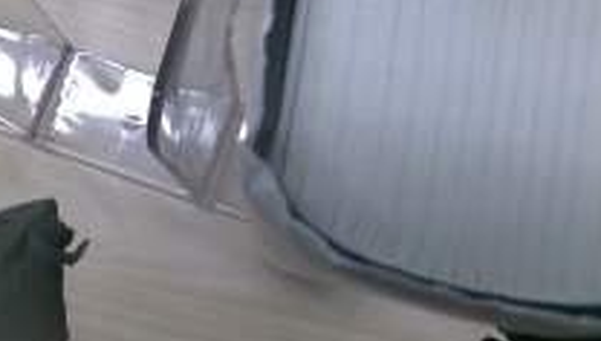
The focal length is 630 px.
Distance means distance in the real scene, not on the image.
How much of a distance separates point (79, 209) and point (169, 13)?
9.6 centimetres

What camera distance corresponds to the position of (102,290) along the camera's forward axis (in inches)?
10.18

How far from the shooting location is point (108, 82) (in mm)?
272

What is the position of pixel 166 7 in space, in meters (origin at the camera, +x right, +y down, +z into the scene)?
(-0.061, -0.073, 0.279)

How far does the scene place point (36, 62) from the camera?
27.3cm

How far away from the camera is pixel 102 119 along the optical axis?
0.885ft

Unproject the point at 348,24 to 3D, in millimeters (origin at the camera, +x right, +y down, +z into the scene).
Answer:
(5, -17, 76)

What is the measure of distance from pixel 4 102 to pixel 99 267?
0.284 feet

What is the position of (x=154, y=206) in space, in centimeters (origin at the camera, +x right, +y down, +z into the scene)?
(-6.3, 1.6, 26.4)

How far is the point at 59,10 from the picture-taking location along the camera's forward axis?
27.7 cm

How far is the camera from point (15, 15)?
276 millimetres

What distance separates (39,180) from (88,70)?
0.175 feet

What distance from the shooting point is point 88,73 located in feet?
0.90

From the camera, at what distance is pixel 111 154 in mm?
267

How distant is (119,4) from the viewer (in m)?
0.28
